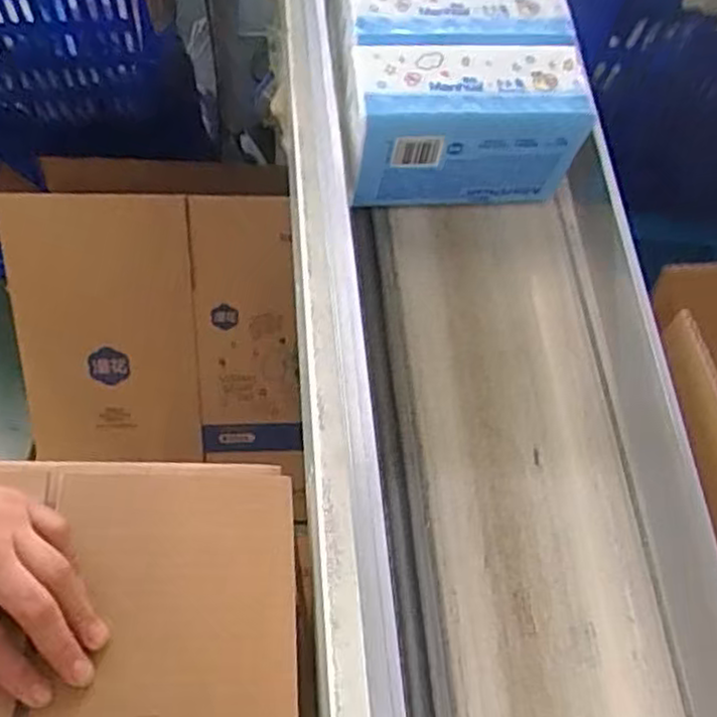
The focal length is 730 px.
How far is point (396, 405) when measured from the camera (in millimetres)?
429

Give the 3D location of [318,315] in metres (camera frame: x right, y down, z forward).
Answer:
(-0.025, -0.027, 0.454)

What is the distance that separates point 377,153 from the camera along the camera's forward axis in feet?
1.405

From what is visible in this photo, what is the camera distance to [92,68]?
1.018m

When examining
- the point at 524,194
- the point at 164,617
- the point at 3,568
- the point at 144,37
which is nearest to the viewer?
the point at 3,568

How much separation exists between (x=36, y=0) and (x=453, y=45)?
2.337 feet

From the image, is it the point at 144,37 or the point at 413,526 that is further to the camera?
the point at 144,37

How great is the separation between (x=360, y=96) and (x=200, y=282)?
26.63 inches

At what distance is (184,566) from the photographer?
1.337 ft

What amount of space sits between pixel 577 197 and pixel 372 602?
30.4cm

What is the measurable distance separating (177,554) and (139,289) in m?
0.702

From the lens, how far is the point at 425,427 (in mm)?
422

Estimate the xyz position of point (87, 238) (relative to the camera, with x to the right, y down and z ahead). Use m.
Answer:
(-0.372, -0.165, 1.004)

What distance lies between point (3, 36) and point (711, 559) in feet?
3.306

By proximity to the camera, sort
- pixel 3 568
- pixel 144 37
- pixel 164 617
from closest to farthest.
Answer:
pixel 3 568, pixel 164 617, pixel 144 37

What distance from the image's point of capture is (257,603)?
407mm

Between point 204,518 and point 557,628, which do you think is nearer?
point 557,628

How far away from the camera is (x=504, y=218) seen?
0.497 metres

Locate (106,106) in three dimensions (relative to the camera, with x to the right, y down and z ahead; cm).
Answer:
(-38.1, -38.1, 110.6)

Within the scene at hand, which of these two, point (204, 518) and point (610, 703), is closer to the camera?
point (610, 703)

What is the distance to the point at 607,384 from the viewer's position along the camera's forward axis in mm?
449

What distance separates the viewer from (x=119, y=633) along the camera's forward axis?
0.383m

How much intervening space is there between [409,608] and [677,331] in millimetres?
212
